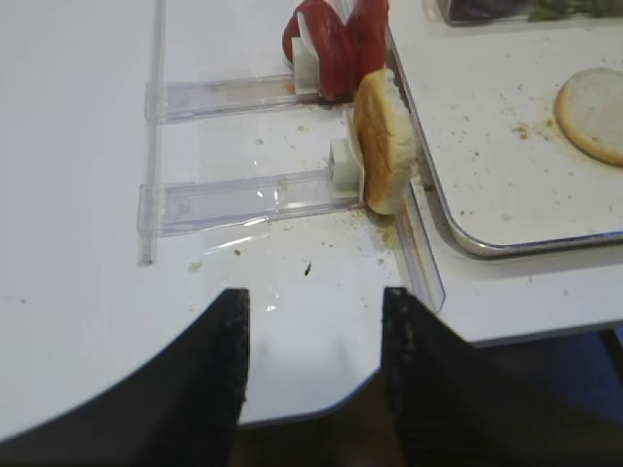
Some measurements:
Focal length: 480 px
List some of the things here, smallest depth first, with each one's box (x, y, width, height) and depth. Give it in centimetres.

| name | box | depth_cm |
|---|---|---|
| bread bun | [354, 69, 63, 146] | 26.4 |
| white tray | [398, 15, 225, 241] | 33.8 |
| clear plastic container | [137, 0, 308, 310] | 35.8 |
| round flat bread | [555, 68, 68, 97] | 37.1 |

